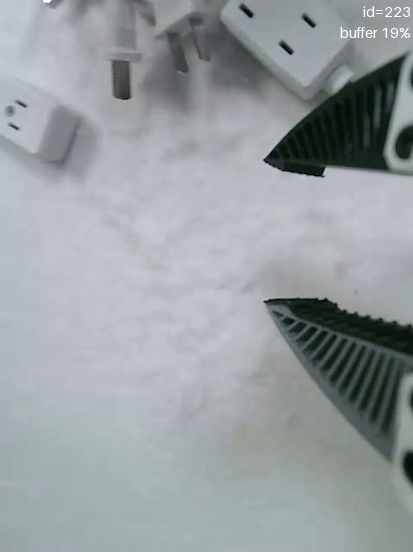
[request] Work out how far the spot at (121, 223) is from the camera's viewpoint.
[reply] Close to 19.1cm.
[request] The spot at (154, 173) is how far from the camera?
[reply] It's roughly 18.2cm from the lens.
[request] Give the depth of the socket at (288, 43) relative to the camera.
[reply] Roughly 14.5cm.
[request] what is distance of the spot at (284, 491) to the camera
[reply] Approximately 19.4cm.
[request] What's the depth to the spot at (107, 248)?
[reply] I'd estimate 19.5cm.
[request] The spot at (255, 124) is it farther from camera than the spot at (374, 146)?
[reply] Yes.
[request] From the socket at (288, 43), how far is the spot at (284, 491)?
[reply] approx 19.7cm
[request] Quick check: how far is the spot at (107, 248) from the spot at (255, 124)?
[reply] Somewhere around 9.0cm.
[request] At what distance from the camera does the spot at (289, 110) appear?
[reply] About 16.2cm from the camera.
